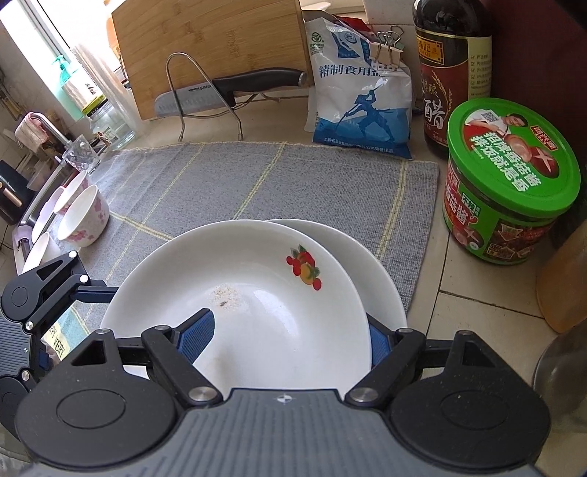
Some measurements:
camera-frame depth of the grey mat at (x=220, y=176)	0.321 metres
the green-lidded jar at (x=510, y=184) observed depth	0.110 metres
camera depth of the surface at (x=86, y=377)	0.051 metres
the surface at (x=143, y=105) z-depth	0.408 metres
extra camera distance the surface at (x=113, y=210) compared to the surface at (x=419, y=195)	0.181 metres
